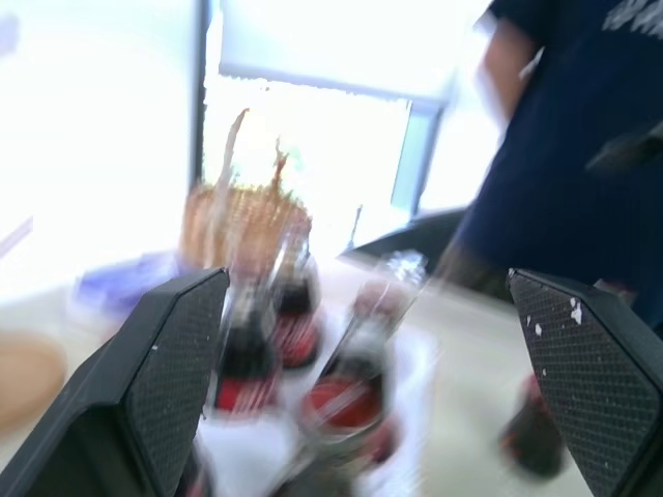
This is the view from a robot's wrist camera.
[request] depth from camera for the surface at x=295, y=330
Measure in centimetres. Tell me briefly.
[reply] Around 34.4 cm.
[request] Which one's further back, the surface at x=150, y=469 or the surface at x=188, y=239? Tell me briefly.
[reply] the surface at x=188, y=239
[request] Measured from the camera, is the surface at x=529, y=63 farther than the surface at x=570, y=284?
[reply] Yes
